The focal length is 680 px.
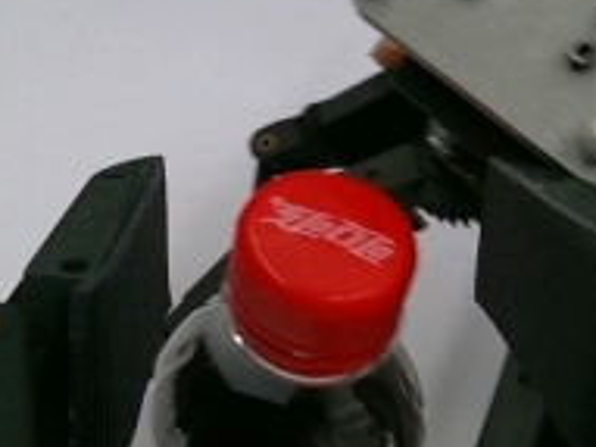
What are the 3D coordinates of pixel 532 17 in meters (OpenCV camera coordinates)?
(0.038, -0.034, 0.111)

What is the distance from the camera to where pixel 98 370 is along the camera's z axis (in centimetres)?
7.6

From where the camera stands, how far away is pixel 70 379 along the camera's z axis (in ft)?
0.252

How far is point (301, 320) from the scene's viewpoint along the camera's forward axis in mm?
108

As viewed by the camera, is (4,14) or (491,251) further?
(4,14)

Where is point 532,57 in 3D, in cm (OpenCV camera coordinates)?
(3.8, -2.7, 11.1)

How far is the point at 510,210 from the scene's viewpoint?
0.098 m

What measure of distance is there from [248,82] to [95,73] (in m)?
0.094

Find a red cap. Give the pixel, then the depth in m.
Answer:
[322,276], 0.107 m

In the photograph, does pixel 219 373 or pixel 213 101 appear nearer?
pixel 219 373

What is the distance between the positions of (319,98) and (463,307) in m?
0.161

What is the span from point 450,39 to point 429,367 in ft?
0.786

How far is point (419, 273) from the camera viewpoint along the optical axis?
36.0cm

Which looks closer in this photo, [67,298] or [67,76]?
[67,298]

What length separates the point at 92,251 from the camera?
8.1 centimetres

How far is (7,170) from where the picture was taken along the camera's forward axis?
0.357 m

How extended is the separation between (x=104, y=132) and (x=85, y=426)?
0.326 m

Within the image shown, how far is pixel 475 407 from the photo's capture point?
31.9 cm
